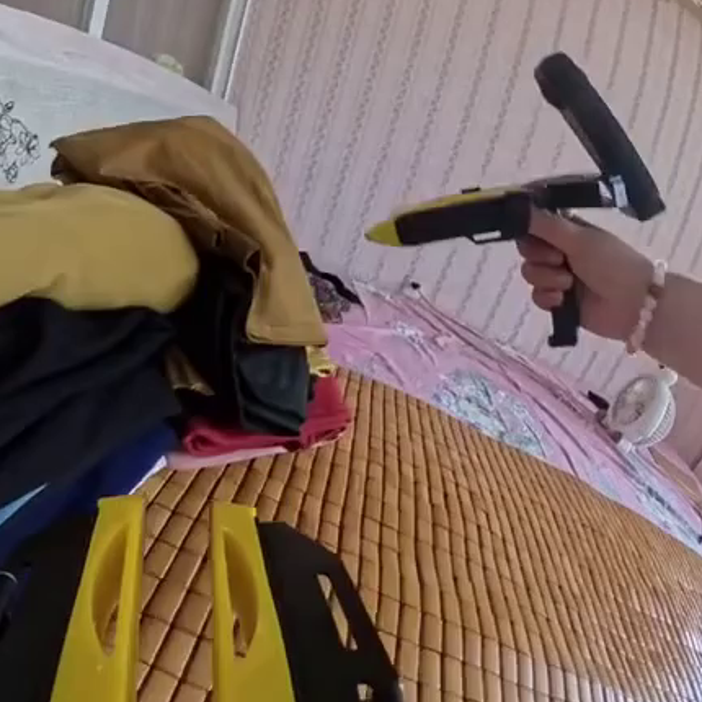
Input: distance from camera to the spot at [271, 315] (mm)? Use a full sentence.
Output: The distance between the lens and the spot at [271, 315] is 460 millimetres.
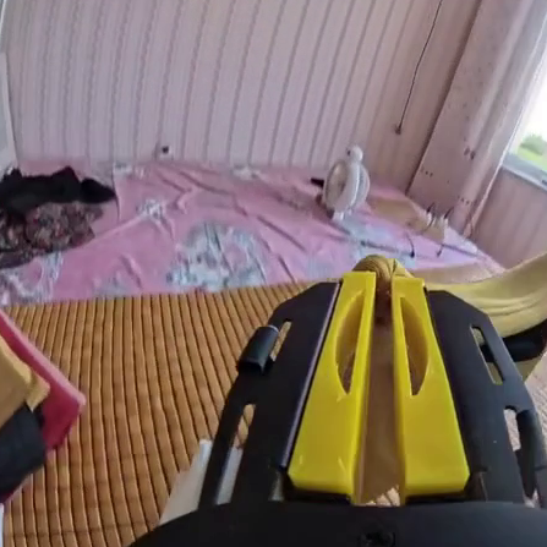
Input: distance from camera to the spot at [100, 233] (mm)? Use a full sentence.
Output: The distance between the lens and the spot at [100, 233] is 1364 millimetres.
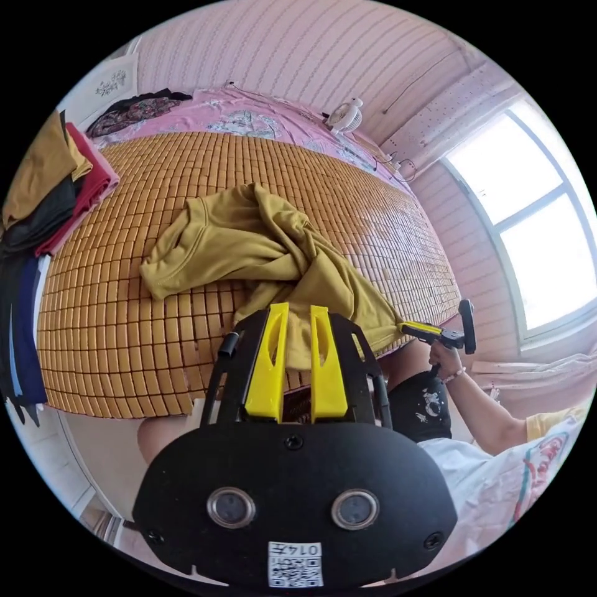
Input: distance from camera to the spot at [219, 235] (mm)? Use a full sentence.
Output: The distance between the lens and the spot at [219, 235] is 289 millimetres.
